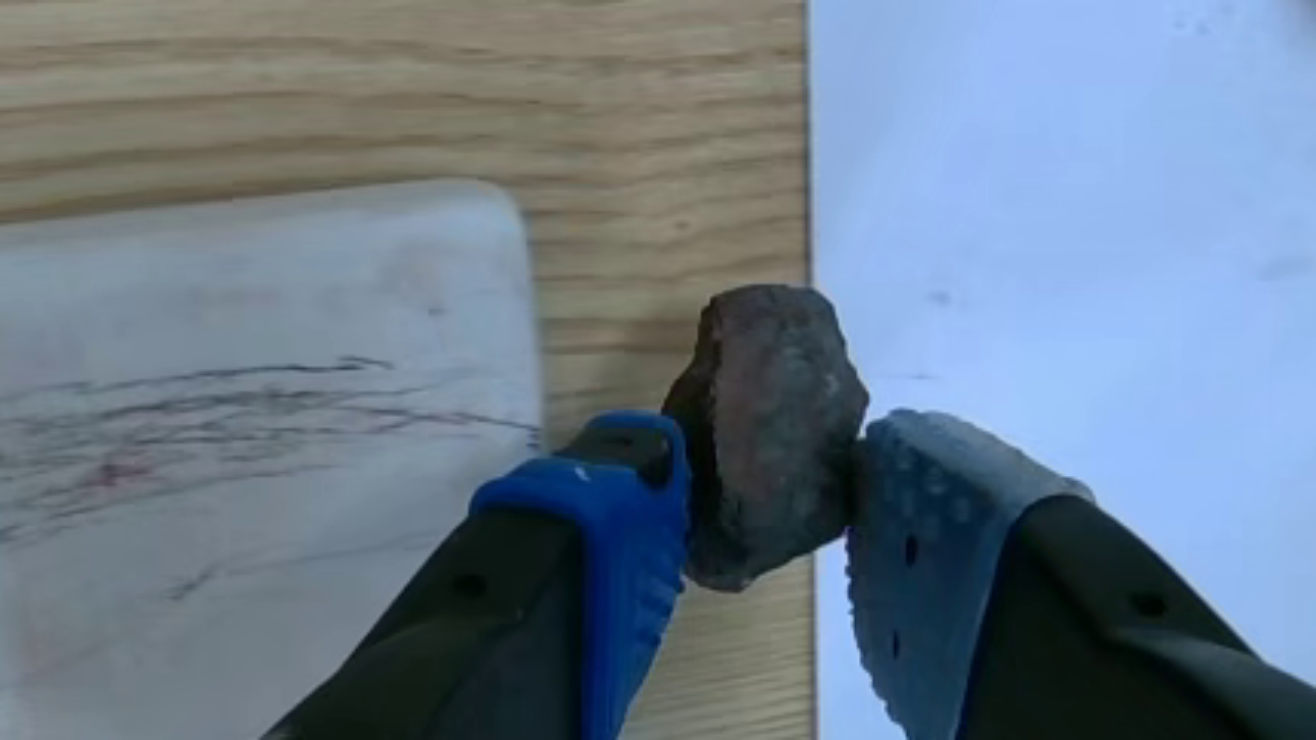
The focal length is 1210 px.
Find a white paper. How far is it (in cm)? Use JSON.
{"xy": [1176, 246], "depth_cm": 13.4}
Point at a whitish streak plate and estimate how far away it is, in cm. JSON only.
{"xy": [200, 524], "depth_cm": 12.3}
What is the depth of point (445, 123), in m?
0.116
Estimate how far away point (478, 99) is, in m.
0.115
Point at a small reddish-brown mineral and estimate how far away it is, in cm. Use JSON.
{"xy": [769, 426], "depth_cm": 14.1}
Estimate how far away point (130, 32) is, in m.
0.107
